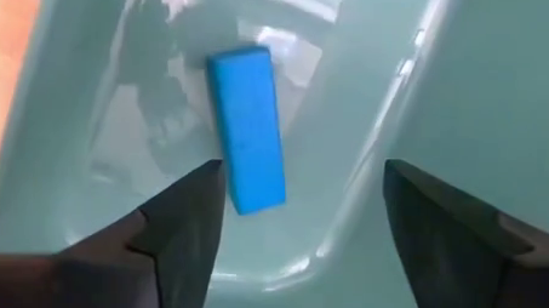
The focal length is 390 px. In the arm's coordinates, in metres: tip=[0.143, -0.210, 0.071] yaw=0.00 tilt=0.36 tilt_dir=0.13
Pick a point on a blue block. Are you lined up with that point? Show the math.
Blue block: at (242, 85)
Going straight down, the gripper lands at: (242, 108)
Offset right in the image ≈ 0.000 m
Offset up in the image ≈ 0.010 m
Image right, in the arm's axes = (cos(yaw), sin(yaw)) = (cos(0.00), sin(0.00)) = (1.000, 0.000)
Image up, in the arm's axes = (-sin(yaw), cos(yaw)) = (0.000, 1.000)
Move = offset right × image right + offset up × image up = 0.000 × (1.000, 0.000) + 0.010 × (0.000, 1.000) = (0.000, 0.010) m
Goal = tip + move = (0.143, -0.210) + (0.000, 0.010) = (0.143, -0.200) m
Distance to move = √(0.000² + 0.010²) = 0.010 m
Lined up (within 0.02 m)? 0.010 < 0.02, so yes
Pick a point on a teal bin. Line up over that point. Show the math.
Teal bin: at (444, 3)
Going straight down, the gripper lands at: (242, 108)
Offset right in the image ≈ 0.115 m
Offset up in the image ≈ 0.039 m
Image right, in the arm's axes = (cos(yaw), sin(yaw)) = (cos(0.00), sin(0.00)) = (1.000, 0.000)
Image up, in the arm's axes = (-sin(yaw), cos(yaw)) = (0.000, 1.000)
Move = offset right × image right + offset up × image up = 0.115 × (1.000, 0.000) + 0.039 × (0.000, 1.000) = (0.115, 0.039) m
Goal = tip + move = (0.143, -0.210) + (0.115, 0.039) = (0.258, -0.171) m
Distance to move = √(0.115² + 0.039²) = 0.121 m
Lined up before the move (within 0.02 m)? 0.121 ≥ 0.02, so no
